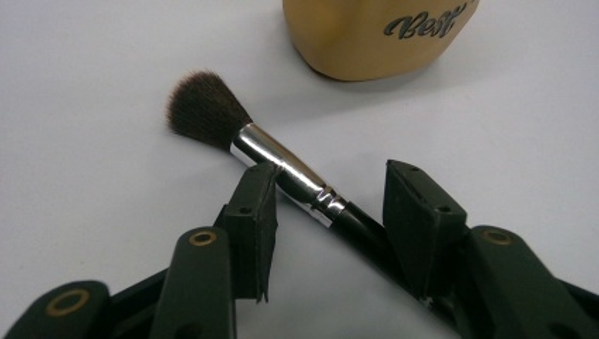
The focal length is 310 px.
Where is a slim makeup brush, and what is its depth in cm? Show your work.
Position in the image: (208, 117)
Endpoints: (176, 90), (383, 230)
Size in the image = √((383 − 176)² + (230 − 90)²) = 250 px
Physical size ≈ 8.9 cm
Depth = focal length × physical size ÷ size in the image = 310 × 8.9 ÷ 250 = 11.0 cm
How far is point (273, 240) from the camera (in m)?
0.097
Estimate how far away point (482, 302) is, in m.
0.061
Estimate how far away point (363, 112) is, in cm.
13.6
